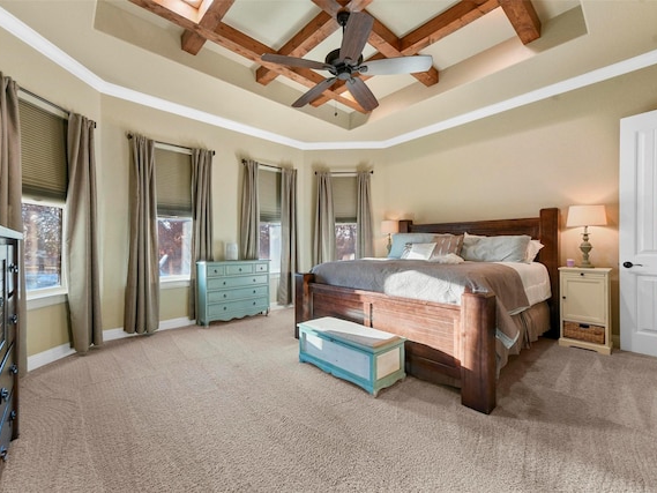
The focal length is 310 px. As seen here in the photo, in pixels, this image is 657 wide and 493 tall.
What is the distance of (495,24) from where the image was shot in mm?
3118

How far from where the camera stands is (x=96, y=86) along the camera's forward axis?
3383mm

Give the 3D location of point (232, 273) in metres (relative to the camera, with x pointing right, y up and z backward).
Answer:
(-1.33, -0.37, -4.25)

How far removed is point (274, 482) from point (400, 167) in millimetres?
4876

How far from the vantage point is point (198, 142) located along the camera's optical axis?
429 cm

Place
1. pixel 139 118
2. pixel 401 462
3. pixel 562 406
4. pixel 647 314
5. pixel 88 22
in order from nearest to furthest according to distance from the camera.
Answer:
pixel 401 462, pixel 562 406, pixel 88 22, pixel 647 314, pixel 139 118

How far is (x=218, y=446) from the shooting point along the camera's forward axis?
5.55ft

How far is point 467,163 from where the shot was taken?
4549mm

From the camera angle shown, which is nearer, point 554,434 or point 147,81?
point 554,434

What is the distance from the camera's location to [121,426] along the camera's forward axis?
1851mm

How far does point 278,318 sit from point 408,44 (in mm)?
3727

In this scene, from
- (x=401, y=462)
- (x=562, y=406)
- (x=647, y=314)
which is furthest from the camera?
(x=647, y=314)

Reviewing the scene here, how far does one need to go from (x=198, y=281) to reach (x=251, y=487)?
315 cm

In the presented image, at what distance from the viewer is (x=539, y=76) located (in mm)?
3533

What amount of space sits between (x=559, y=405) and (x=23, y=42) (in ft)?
16.5

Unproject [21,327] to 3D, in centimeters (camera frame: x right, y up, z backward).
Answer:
(-246, -65, -241)

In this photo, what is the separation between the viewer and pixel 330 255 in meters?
5.58

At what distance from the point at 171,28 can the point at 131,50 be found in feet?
1.49

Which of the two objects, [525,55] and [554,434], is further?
[525,55]

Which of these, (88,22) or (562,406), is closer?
(562,406)

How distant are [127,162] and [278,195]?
2.26m

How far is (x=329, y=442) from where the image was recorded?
1731mm

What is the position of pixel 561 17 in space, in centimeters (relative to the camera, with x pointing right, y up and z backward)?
(212, 208, -293)
